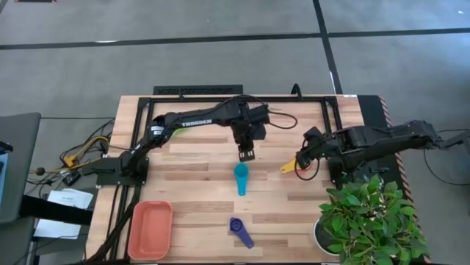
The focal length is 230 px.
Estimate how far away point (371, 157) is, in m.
0.851
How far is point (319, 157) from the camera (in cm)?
82.9
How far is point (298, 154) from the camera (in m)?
0.802
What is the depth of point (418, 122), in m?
0.690
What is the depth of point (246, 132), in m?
0.817
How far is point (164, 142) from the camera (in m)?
0.740
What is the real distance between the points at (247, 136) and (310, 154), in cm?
23.1
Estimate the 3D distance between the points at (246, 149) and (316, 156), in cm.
24.9
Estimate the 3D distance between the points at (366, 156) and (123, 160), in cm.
92.3
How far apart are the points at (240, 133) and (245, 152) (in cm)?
6.9
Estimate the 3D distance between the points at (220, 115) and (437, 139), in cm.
66.8
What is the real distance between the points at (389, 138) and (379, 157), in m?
0.190
